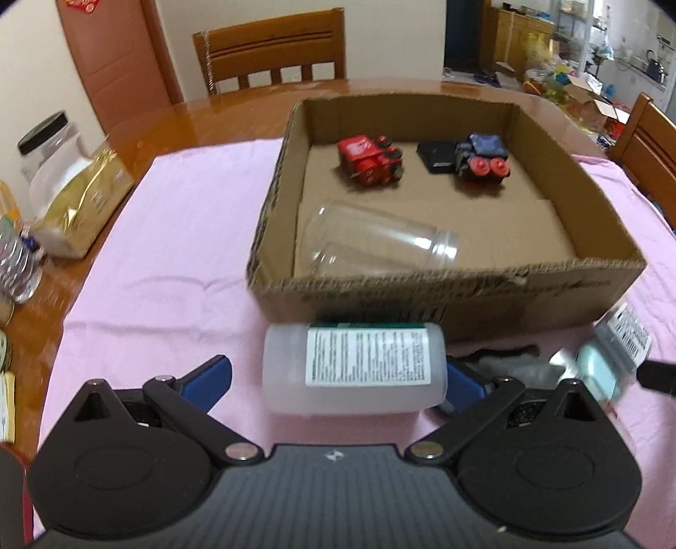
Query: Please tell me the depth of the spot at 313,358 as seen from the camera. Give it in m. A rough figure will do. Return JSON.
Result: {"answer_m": 0.13}
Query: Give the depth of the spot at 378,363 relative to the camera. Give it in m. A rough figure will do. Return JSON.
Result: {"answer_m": 0.13}
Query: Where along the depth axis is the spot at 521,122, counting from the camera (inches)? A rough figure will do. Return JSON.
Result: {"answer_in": 11}
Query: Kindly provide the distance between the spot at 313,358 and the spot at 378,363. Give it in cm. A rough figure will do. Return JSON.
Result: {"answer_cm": 3}
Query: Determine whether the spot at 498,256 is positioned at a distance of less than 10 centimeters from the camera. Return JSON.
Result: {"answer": false}
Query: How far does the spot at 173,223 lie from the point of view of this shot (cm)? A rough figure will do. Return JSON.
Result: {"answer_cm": 29}
